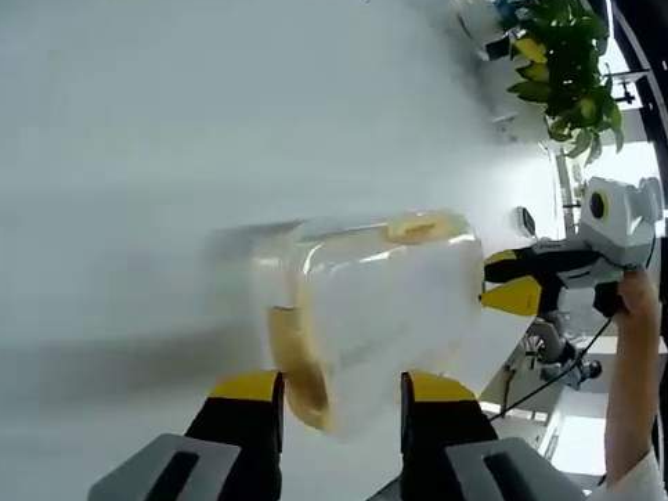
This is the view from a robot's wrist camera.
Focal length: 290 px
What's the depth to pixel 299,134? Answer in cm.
20.1 cm
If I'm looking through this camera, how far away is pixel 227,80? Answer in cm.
16.4 cm
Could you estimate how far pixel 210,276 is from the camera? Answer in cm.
16.1 cm
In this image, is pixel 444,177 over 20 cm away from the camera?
Yes
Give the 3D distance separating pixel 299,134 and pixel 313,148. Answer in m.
0.015 m
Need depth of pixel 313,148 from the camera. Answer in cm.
20.9 cm
